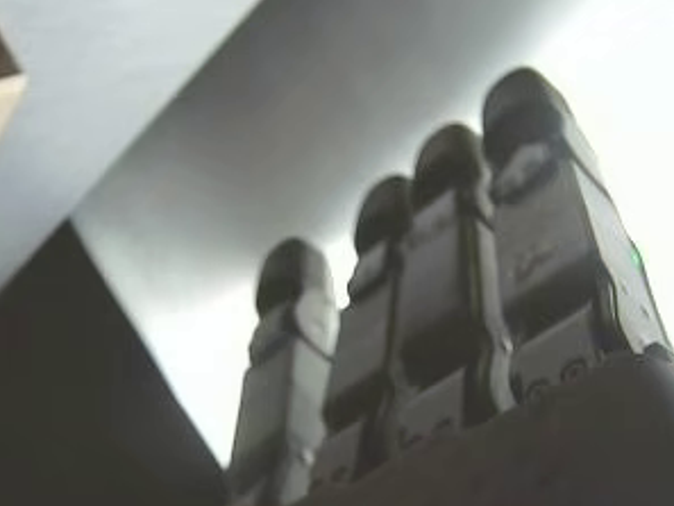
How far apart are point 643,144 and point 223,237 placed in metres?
0.325

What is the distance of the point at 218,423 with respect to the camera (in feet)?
2.362

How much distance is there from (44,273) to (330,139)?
0.343 meters

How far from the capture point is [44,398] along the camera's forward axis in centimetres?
75.8

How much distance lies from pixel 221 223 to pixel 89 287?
0.585ft

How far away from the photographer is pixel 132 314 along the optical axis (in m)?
0.710

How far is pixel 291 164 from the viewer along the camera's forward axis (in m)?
0.570

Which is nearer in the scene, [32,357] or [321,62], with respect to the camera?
[321,62]

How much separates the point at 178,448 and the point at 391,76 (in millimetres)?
435

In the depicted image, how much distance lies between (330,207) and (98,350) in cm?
31.0

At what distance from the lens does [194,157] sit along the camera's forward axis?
23.72 inches

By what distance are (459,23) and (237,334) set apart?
0.327 meters

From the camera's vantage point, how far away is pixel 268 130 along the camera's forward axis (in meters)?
0.565

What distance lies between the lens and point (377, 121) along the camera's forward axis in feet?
1.726

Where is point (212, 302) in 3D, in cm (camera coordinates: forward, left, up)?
(66.6, 11.2, -4.5)

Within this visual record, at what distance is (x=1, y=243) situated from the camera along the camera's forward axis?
463 mm

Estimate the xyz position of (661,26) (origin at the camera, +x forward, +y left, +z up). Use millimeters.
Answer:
(425, -172, 119)

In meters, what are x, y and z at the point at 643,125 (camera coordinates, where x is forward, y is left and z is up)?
(0.450, -0.175, 0.071)

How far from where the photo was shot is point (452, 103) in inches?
19.60
